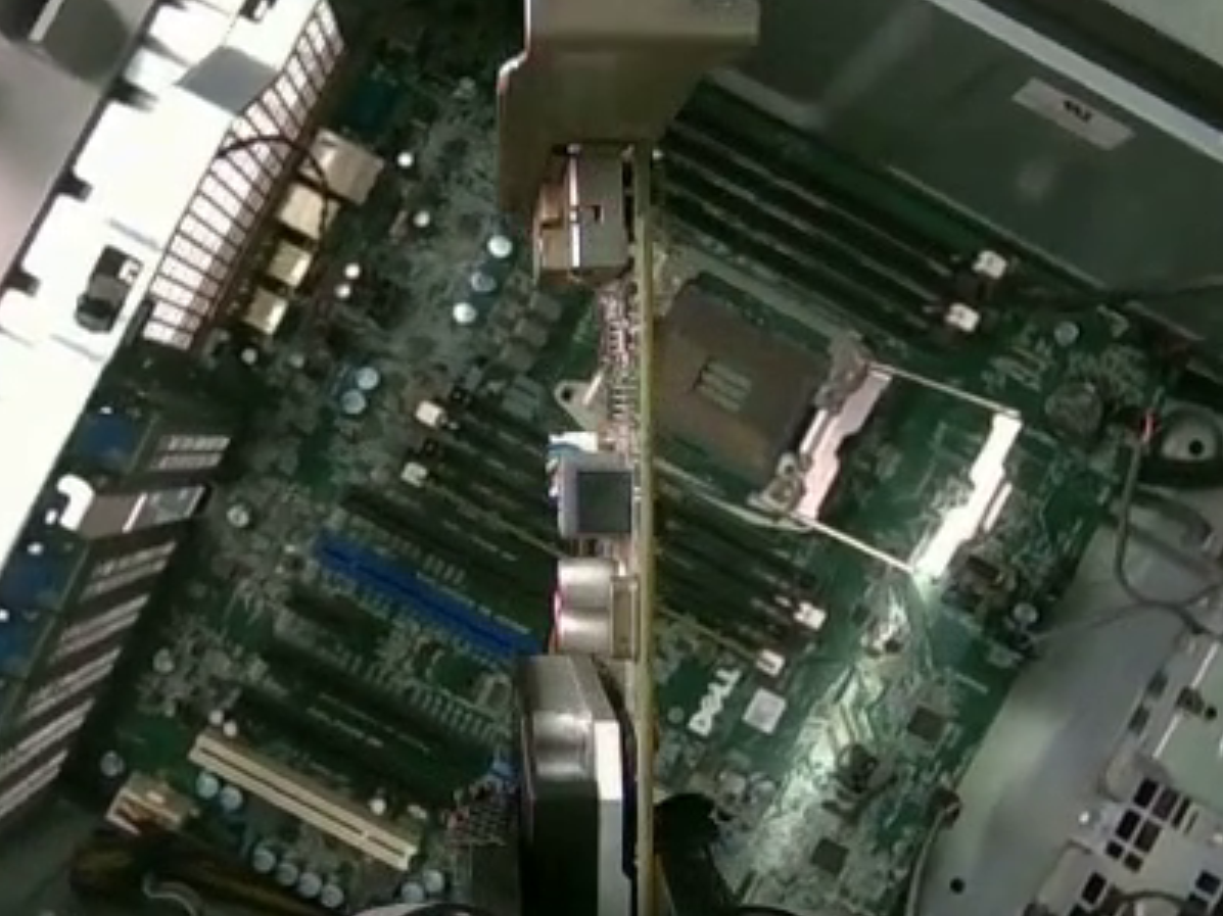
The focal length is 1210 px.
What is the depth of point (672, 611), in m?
0.426
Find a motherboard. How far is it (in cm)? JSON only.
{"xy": [890, 454], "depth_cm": 42.9}
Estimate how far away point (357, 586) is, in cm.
42.9
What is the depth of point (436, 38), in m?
0.424
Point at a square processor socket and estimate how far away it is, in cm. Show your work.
Position in the image: (740, 384)
Endpoints: (693, 447), (759, 325)
Size in the image = √((759 - 693)² + (447 - 325)²) = 139 px
True size ≈ 4.9 cm
Distance = focal length · true size / size in the image = 1210 · 4.9 / 139 = 42.7 cm
